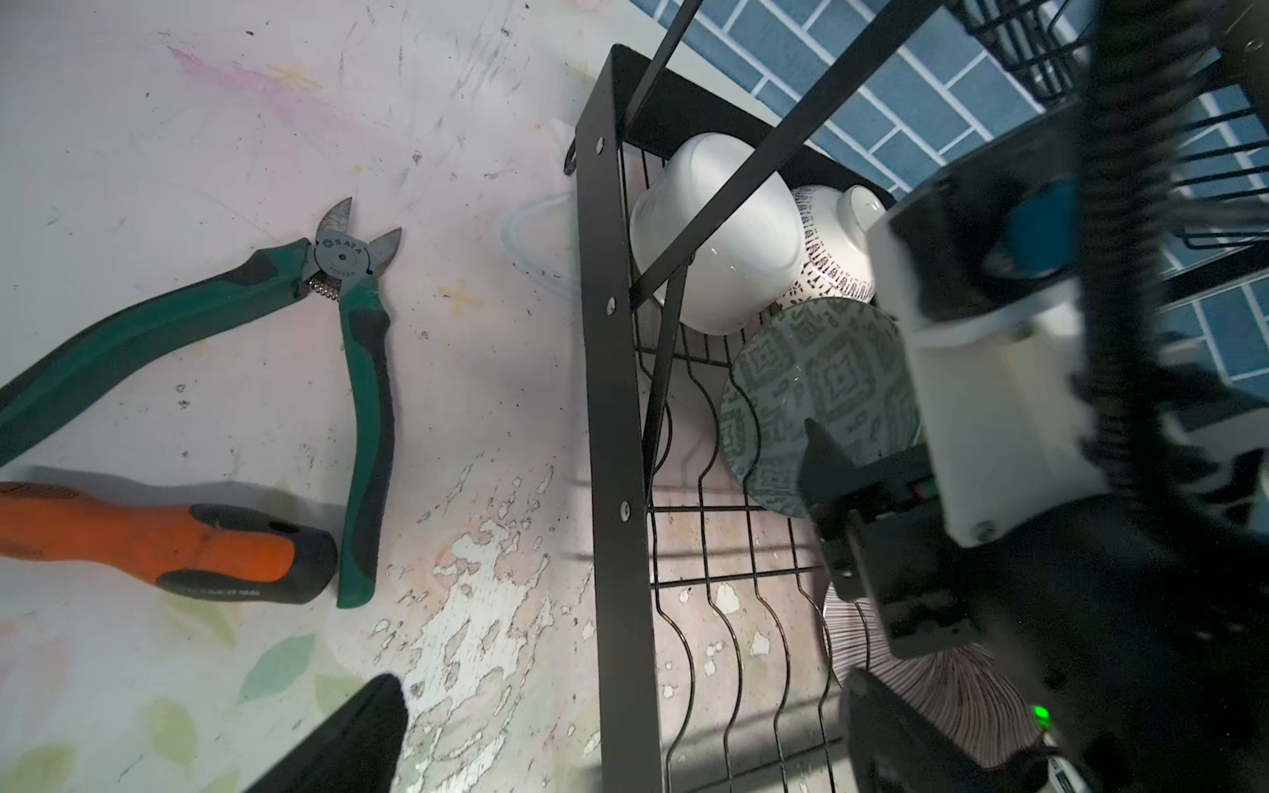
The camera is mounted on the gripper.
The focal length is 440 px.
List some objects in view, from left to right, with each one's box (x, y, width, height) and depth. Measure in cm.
- green cutting pliers: [0, 198, 401, 410]; 20.9 cm
- orange screwdriver: [0, 482, 337, 122]; 15.0 cm
- black metal dish rack: [565, 0, 704, 791]; 20.5 cm
- white bowl: [630, 133, 174, 202]; 25.6 cm
- green patterned bowl: [720, 297, 199, 220]; 28.3 cm

